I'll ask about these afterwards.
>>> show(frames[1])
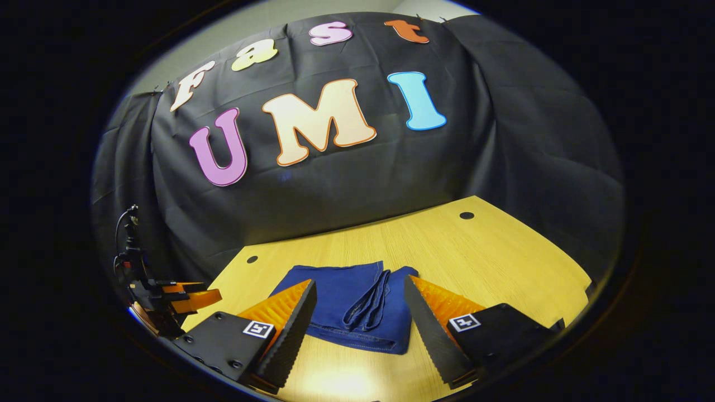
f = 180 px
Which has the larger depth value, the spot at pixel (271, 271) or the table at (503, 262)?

The spot at pixel (271, 271).

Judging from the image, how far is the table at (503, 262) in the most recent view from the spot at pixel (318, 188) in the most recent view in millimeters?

About 634 millimeters.

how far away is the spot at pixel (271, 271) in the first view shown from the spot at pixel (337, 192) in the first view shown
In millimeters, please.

About 394 millimeters.

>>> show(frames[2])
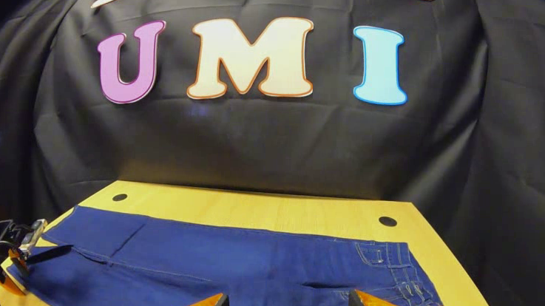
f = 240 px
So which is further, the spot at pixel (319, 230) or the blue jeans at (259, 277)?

The spot at pixel (319, 230).

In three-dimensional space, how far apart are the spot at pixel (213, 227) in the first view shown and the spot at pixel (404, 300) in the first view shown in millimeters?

About 853 millimeters.

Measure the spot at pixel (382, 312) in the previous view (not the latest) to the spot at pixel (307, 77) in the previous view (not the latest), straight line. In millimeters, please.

About 835 millimeters.

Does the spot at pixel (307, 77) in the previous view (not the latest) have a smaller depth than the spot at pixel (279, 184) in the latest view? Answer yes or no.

Yes.

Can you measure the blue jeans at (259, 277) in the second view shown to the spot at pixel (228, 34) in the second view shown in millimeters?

About 741 millimeters.

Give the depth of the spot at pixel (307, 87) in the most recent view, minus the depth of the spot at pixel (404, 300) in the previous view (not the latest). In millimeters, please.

409 millimeters.

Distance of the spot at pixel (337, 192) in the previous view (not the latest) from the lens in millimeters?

About 660 millimeters.

